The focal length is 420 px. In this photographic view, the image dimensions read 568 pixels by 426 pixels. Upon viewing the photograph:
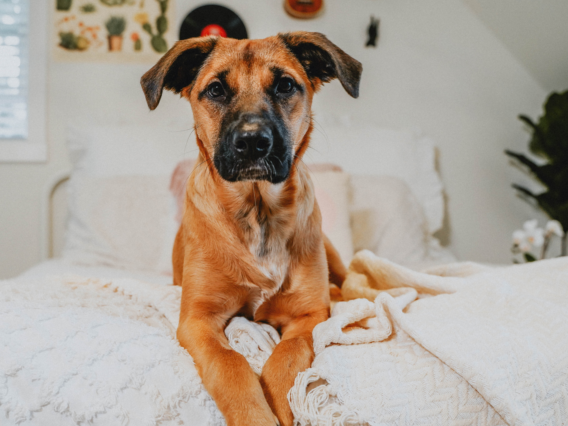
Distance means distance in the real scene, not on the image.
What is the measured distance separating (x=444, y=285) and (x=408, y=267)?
96 centimetres

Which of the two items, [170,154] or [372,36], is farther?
[372,36]

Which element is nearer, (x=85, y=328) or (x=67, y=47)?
(x=85, y=328)

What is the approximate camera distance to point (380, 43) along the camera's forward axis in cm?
314

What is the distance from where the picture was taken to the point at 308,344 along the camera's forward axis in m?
0.90

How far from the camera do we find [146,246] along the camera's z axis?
6.85ft

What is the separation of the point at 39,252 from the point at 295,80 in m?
2.36

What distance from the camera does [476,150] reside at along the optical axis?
10.8 feet

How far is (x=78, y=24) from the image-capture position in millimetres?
2725

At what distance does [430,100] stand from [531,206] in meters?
1.13

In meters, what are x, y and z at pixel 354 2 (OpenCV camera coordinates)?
(0.48, -1.47, 3.09)

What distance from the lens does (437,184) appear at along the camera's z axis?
2665 millimetres

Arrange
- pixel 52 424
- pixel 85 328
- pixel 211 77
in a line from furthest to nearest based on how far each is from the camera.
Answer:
1. pixel 211 77
2. pixel 85 328
3. pixel 52 424

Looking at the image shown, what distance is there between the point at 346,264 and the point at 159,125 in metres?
1.63

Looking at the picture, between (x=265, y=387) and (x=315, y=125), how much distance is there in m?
2.05

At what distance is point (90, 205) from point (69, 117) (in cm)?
95

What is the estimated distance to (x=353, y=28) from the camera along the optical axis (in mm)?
3087

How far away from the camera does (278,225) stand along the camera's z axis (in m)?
1.11

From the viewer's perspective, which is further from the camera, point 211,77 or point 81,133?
point 81,133

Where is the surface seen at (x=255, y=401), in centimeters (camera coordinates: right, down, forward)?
(-5, 32, 70)

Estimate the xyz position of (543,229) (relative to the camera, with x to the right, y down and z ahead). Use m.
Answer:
(1.79, 0.12, 3.09)

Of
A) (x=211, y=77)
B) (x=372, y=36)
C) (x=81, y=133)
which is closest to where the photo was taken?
(x=211, y=77)

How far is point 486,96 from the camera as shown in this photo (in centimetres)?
332
